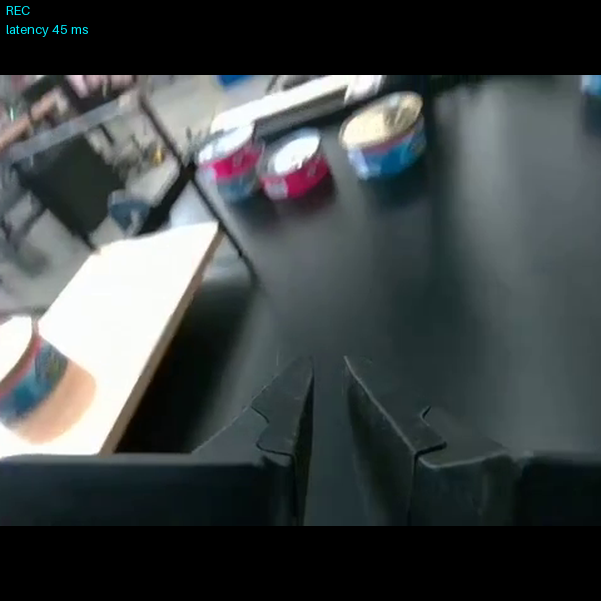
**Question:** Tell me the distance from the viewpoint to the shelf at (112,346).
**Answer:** About 35.3 cm from the camera.

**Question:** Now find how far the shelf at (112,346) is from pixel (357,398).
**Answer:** Estimated: 31.8 cm.

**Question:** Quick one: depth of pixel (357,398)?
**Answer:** I'd say 9.1 cm.

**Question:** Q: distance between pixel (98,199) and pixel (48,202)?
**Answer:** About 40.4 cm.

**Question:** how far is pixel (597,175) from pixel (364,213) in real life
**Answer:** Best guess: 18.9 cm.

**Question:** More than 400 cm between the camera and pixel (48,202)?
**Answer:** No

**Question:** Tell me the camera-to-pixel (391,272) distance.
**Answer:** Close to 33.5 cm.

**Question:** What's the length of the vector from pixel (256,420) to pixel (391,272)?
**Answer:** About 28.3 cm, straight-line.

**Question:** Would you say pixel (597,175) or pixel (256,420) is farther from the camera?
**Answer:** Pixel (597,175) is farther.

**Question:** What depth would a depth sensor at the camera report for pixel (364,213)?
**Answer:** Around 40.5 cm.

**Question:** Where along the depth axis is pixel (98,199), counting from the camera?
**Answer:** Close to 351.7 cm.

